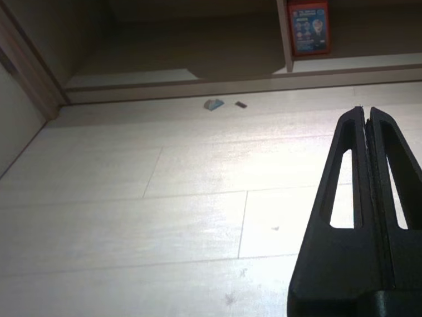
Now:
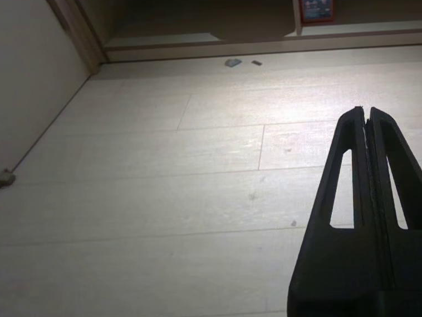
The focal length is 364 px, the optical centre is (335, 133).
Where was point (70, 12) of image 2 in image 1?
[18, 52]
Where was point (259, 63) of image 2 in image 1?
[244, 105]
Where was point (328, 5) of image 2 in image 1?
[323, 36]
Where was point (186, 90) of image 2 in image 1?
[157, 142]
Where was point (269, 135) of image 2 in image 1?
[253, 206]
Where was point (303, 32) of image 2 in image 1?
[294, 68]
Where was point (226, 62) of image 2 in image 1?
[205, 104]
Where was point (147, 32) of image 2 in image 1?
[115, 68]
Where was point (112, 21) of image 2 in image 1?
[74, 55]
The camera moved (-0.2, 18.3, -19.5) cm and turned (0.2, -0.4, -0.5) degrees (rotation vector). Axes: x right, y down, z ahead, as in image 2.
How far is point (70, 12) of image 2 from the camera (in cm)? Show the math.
In image 1: (18, 52)
Lens distortion: too large to triangulate
Depth ≈ 128.5 cm
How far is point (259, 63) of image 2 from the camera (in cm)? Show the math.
In image 1: (244, 105)
Lens distortion: small
Without the rotation = (244, 105) rotated by (-0.2, 0.4, 0.5) degrees = (247, 106)
Shift in y = 106 - 63 = 43 px
Pixels from centre = 106 - 133 = -27 px
Depth = (focal length · move down - pixels from centre · move ahead) / shift = (364 · 18.3 - (-27) · (-19.5)) / 43 = (6661.2 - 526.5) / 43 = 6134.7 / 43 = 142.7 cm
